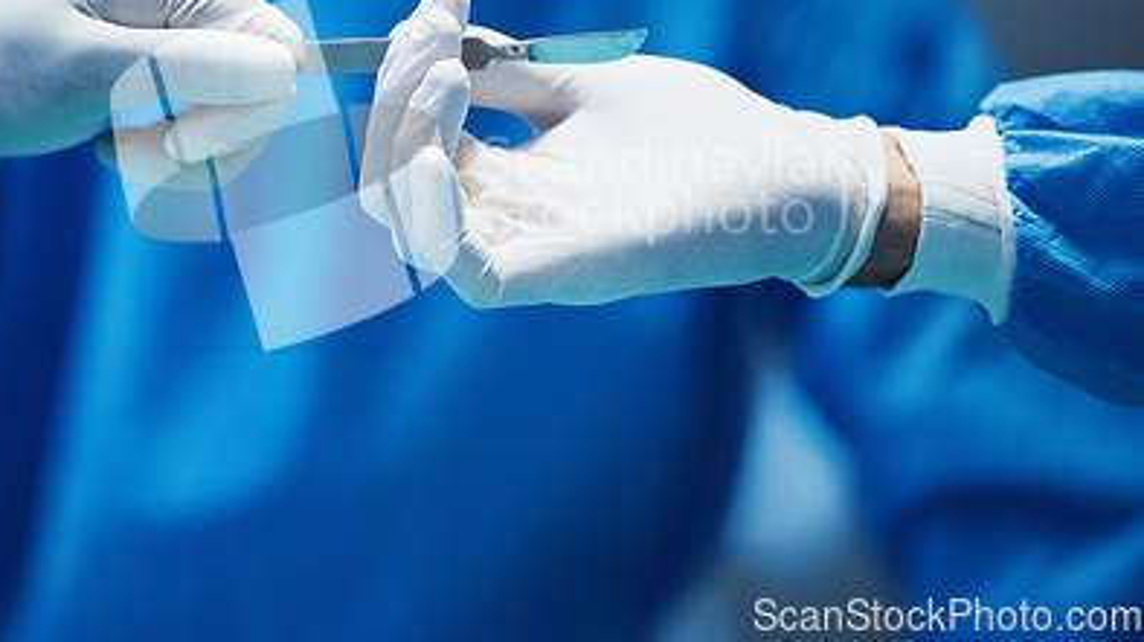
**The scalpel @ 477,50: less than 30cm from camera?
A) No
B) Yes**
A)

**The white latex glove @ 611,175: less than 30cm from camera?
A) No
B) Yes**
A)

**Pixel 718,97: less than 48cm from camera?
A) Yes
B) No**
B)

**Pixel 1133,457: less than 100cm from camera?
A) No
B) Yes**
B)

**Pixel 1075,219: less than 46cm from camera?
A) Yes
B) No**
B)

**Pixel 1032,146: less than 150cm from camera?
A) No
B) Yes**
B)

